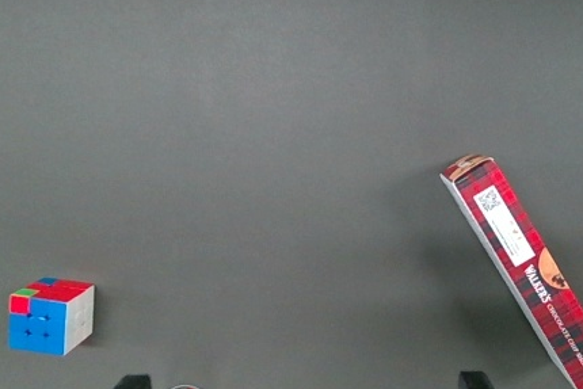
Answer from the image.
**Look at the puzzle cube at pixel (52, 311): is the white label at pixel (488, 199) to its left or its right in the photo?**
right

**The white label at pixel (488, 199) won't move. To reach it, does the puzzle cube at pixel (52, 311) go up or down in the image?**
up

